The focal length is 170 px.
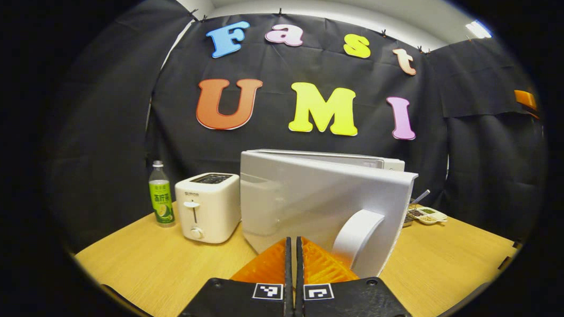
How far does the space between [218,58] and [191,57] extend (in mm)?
160

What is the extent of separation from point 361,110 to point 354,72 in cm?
26.3

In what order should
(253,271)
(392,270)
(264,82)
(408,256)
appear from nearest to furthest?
(253,271) → (392,270) → (408,256) → (264,82)

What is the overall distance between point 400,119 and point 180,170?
1150 mm

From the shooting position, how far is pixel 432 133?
0.73 m

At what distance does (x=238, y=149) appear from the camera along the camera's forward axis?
2.321ft

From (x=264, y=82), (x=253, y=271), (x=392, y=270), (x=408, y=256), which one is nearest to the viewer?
(x=253, y=271)

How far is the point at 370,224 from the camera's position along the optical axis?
0.351 ft

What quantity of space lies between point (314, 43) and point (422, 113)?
801 mm

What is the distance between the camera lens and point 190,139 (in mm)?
667

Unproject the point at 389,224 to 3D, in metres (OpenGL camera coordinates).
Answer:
(0.084, -0.059, -0.105)

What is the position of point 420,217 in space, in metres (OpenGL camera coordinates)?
(0.504, -0.244, -0.434)

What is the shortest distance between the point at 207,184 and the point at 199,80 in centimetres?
63.3

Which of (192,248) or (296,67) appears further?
(296,67)

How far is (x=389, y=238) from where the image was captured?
0.10m

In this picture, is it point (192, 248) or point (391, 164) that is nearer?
point (192, 248)

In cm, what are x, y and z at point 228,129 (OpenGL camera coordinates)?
(-23.2, 14.2, -70.1)

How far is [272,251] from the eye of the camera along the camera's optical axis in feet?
0.38

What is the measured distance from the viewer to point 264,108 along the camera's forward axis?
2.405 ft

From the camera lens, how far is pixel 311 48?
73.8cm

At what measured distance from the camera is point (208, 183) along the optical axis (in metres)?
0.36

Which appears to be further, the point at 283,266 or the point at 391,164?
the point at 391,164

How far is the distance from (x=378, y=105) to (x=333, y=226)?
0.87 meters
